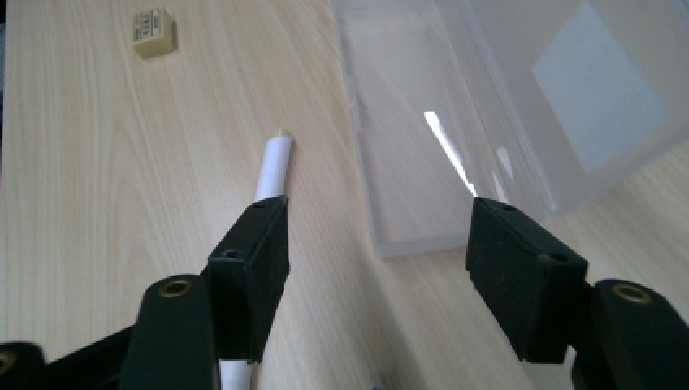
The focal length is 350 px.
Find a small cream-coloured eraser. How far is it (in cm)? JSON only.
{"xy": [153, 34], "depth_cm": 22.7}
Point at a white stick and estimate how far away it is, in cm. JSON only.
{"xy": [236, 369], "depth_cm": 14.2}
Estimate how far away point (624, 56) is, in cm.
10.9
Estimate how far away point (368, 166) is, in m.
0.182
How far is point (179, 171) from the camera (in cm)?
19.2
